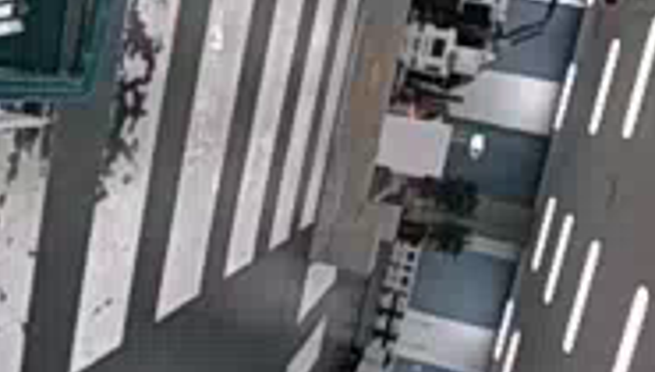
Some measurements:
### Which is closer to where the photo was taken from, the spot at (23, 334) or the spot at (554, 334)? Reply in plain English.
Comparing the spot at (23, 334) with the spot at (554, 334), the nearer to the camera is the spot at (23, 334).

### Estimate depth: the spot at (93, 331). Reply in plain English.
The camera is separated from the spot at (93, 331) by 2.6 m.

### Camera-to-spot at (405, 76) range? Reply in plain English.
From where the picture was taken, the spot at (405, 76) is about 9.6 m away.

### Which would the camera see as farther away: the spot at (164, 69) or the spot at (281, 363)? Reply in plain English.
From the camera's viewpoint, the farther of the spot at (164, 69) and the spot at (281, 363) is the spot at (281, 363).

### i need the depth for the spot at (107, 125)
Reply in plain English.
In camera coordinates, the spot at (107, 125) has a depth of 2.4 m.

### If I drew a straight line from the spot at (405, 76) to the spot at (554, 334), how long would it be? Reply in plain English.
The estimated distance from the spot at (554, 334) to the spot at (405, 76) is 3.6 m.

